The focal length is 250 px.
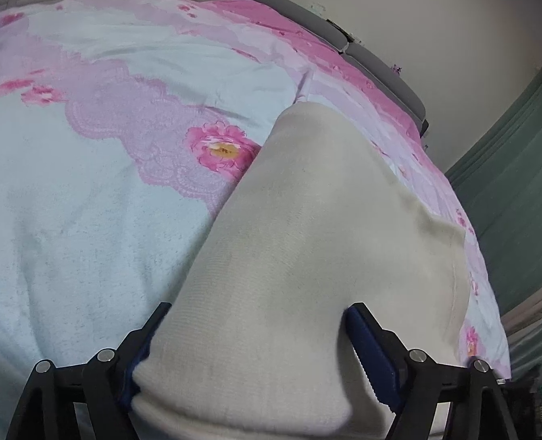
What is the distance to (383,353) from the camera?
72mm

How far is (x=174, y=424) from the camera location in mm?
55

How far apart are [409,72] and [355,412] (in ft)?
8.08

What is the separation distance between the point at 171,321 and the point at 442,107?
8.586ft

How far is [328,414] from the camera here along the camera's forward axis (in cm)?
6.9

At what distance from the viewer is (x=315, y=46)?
120.7cm

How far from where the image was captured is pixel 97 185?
0.12 m

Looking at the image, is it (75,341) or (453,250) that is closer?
(75,341)

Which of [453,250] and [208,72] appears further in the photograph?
[208,72]

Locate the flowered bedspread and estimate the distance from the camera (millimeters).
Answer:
[63,215], 94 millimeters

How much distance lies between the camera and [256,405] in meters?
0.06

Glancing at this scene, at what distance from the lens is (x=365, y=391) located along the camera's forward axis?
81mm

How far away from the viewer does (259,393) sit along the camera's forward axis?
66 millimetres

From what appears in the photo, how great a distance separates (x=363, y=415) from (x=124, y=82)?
30.4 cm

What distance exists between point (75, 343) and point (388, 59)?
8.043 ft

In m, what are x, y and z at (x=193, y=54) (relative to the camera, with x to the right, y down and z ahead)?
(-0.105, -0.237, 0.281)

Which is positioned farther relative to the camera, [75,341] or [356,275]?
[356,275]

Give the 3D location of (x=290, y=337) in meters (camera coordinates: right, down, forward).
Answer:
(0.008, 0.045, 0.087)

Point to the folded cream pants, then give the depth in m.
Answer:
[317,248], 0.118 m
